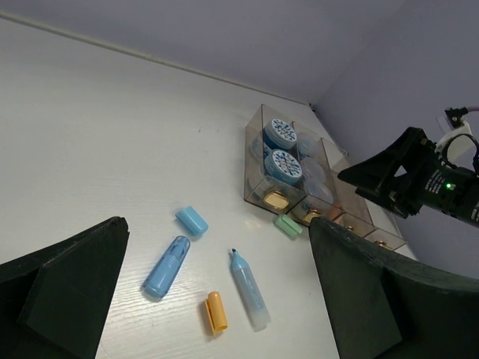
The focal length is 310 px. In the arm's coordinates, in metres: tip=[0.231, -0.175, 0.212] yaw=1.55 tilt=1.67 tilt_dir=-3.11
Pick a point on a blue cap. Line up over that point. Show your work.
Blue cap: pixel (193, 221)
Where the gripper would land: (112, 350)
Gap right in the image: about 0.058 m
Gap up in the image: about 0.160 m
Image right, in the arm's axes = (cos(yaw), sin(yaw)) = (cos(1.55), sin(1.55)) = (0.021, 1.000)
Image up, in the arm's axes = (-sin(yaw), cos(yaw)) = (-1.000, 0.021)
Move = gap right * image right + gap up * image up = 0.058 * (0.021, 1.000) + 0.160 * (-1.000, 0.021) = (-0.159, 0.061) m
Goal = tip + move = (0.231, -0.175) + (-0.159, 0.061) = (0.072, -0.114) m
Distance to move = sqrt((-0.159)^2 + 0.061^2) = 0.170 m
Lined up before the move (within 0.02 m)? 0.170 >= 0.02, so no
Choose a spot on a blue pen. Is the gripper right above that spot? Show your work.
Blue pen: pixel (254, 304)
Where the gripper would land: (112, 350)
Gap right in the image: about 0.151 m
Gap up in the image: about 0.073 m
Image right, in the arm's axes = (cos(yaw), sin(yaw)) = (cos(1.55), sin(1.55)) = (0.021, 1.000)
Image up, in the arm's axes = (-sin(yaw), cos(yaw)) = (-1.000, 0.021)
Move = gap right * image right + gap up * image up = 0.151 * (0.021, 1.000) + 0.073 * (-1.000, 0.021) = (-0.070, 0.153) m
Goal = tip + move = (0.231, -0.175) + (-0.070, 0.153) = (0.161, -0.022) m
Distance to move = sqrt((-0.070)^2 + 0.153^2) = 0.168 m
Lined up (within 0.02 m)? 0.168 >= 0.02, so no
